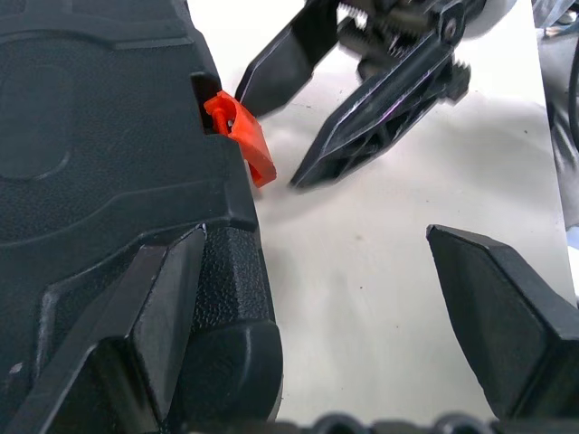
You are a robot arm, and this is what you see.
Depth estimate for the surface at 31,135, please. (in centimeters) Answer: Around 11.7 centimeters.
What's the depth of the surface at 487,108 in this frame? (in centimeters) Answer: Estimated at 25.3 centimeters.
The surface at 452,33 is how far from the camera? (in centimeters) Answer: Depth: 13.1 centimeters.
